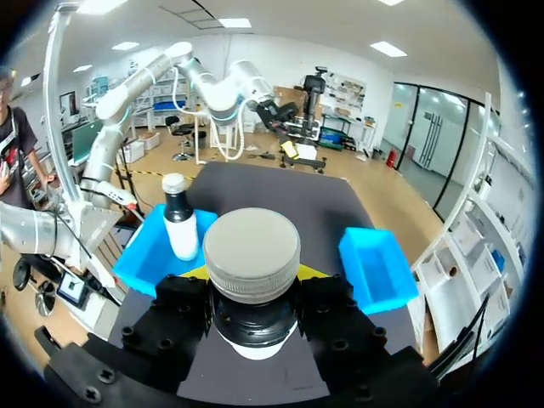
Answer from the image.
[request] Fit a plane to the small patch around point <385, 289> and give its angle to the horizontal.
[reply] 2 deg.
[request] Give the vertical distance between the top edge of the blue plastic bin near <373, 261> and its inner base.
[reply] 6.6 cm.
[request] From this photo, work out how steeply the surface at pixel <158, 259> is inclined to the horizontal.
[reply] 1 deg.
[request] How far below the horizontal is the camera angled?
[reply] 36 deg.
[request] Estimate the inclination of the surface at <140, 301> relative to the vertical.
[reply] 90 deg.
